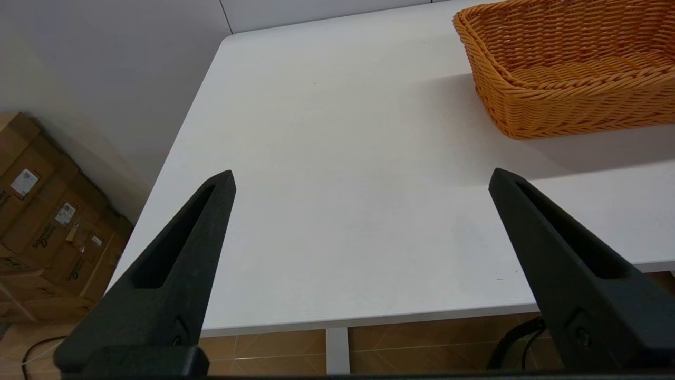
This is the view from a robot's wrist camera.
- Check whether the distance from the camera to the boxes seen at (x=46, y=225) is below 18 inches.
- no
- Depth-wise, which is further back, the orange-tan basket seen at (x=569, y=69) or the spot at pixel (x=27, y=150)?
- the spot at pixel (x=27, y=150)
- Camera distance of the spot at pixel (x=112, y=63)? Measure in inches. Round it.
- approximately 28 inches
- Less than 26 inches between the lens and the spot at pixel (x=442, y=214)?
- yes
